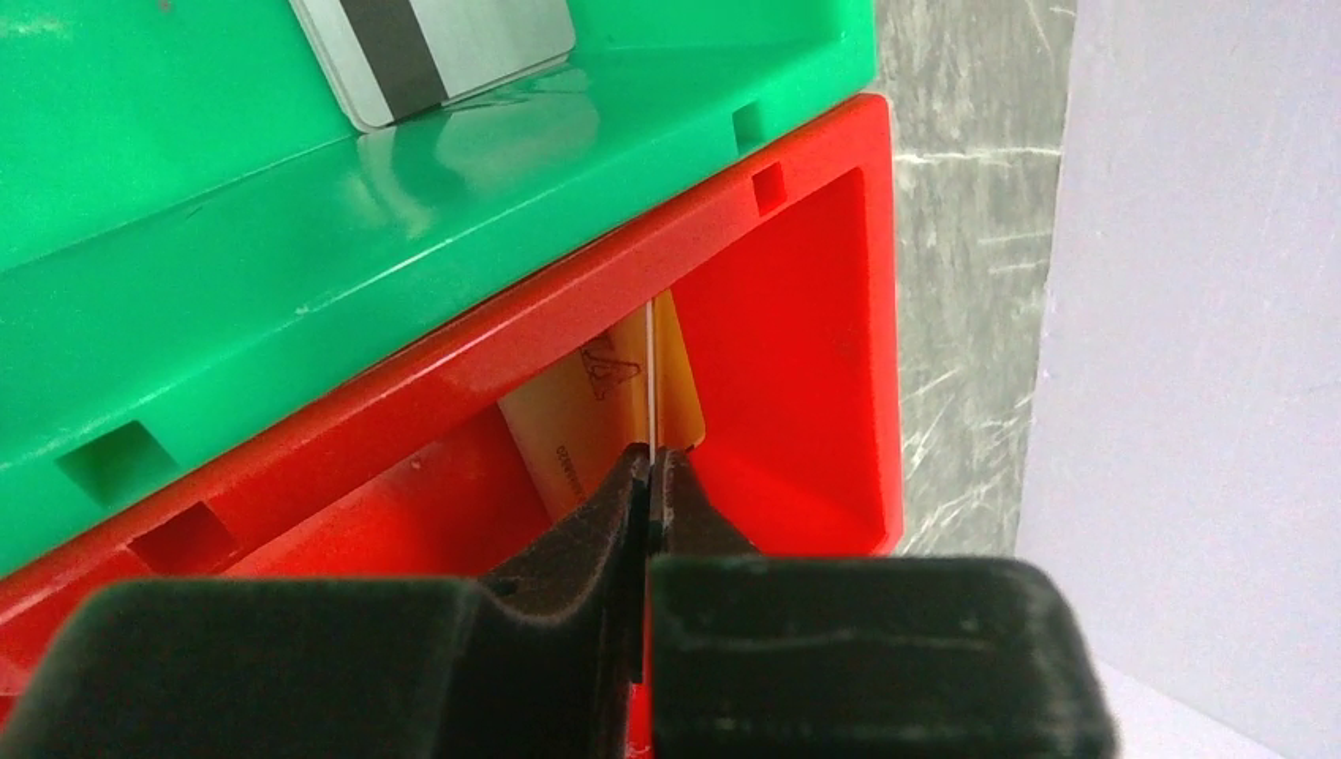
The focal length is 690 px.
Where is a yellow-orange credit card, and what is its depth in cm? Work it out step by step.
Location: (612, 399)
Endpoints: (522, 454), (689, 363)
Size in the image = sqrt((689 - 522)^2 + (454 - 363)^2) = 190 px
Real size ≈ 5.5 cm
Distance = focal length * real size / size in the image = 690 * 5.5 / 190 = 20.0 cm
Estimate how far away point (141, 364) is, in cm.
6.7
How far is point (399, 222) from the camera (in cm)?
8.4
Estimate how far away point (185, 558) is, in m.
0.068
